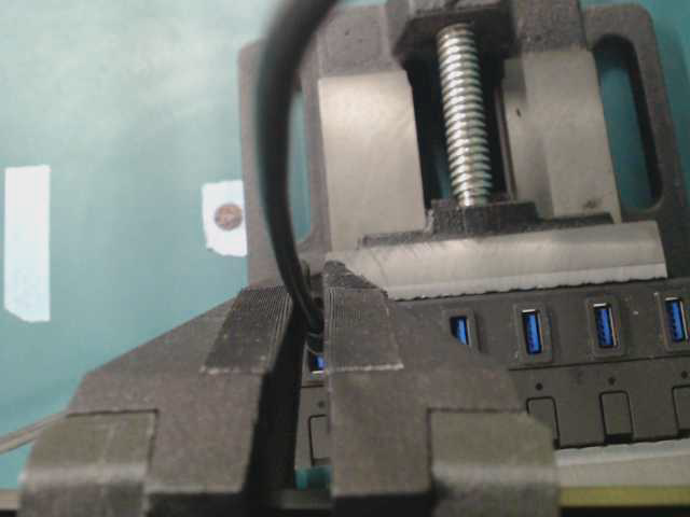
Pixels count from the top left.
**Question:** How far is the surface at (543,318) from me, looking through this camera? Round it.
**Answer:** 20 cm

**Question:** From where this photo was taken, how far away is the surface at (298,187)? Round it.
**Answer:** 27 cm

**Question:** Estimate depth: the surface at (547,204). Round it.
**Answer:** 24 cm

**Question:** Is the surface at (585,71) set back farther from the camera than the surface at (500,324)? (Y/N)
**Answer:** Y

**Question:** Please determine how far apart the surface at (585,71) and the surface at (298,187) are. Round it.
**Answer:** 11 cm

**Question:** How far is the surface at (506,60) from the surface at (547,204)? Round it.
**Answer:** 5 cm

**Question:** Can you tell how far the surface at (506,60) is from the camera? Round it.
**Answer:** 25 cm

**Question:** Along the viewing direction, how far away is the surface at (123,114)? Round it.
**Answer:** 28 cm

